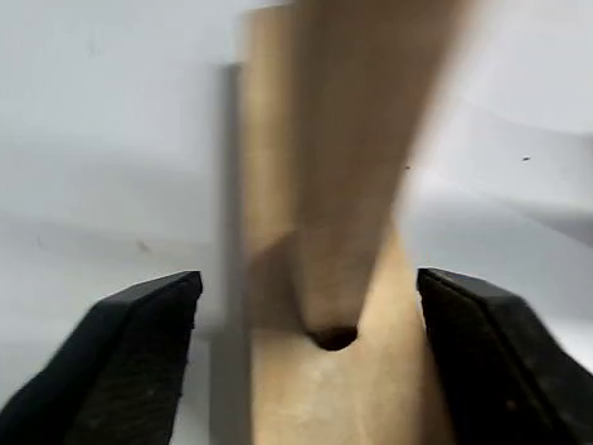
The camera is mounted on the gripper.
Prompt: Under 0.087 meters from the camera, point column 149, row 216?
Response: no

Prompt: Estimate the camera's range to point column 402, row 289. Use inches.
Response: 4 inches

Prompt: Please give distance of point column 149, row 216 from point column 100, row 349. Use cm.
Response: 6 centimeters

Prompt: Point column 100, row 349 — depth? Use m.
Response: 0.06 meters

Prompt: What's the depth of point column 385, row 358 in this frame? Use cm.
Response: 8 centimeters

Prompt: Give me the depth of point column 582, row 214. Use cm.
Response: 13 centimeters

